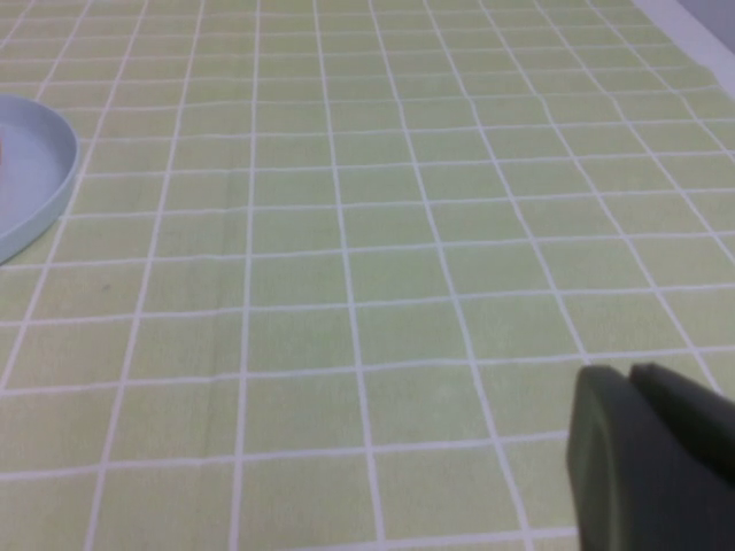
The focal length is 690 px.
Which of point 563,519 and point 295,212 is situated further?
point 295,212

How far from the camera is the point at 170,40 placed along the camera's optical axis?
516 millimetres

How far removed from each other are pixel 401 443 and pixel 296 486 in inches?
1.66

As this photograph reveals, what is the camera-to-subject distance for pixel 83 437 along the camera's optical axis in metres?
0.256

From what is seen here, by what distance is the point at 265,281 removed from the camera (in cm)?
32.4

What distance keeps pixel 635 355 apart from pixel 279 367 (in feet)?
0.498

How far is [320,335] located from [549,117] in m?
0.243

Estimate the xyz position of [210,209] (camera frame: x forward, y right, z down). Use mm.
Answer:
(365, -77, -39)

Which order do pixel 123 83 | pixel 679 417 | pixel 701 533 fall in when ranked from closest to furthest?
pixel 701 533
pixel 679 417
pixel 123 83

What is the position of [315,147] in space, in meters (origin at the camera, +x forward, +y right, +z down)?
(0.414, -0.025, -0.082)

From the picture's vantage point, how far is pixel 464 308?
316 millimetres

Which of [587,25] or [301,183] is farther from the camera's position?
[587,25]

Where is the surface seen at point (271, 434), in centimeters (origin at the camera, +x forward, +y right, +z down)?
(26.0, -3.2, 5.7)

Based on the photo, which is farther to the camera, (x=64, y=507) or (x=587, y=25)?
(x=587, y=25)

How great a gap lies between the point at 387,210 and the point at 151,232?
12.2 centimetres

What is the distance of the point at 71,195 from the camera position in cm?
37.1

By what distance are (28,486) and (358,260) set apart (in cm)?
17.1

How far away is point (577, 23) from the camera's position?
1.855ft

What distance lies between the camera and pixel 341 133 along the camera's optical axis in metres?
0.427

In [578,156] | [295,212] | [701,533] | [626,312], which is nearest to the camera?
[701,533]

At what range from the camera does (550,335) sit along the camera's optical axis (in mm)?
304

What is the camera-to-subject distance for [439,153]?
1.356 ft

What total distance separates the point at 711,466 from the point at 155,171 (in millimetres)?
353
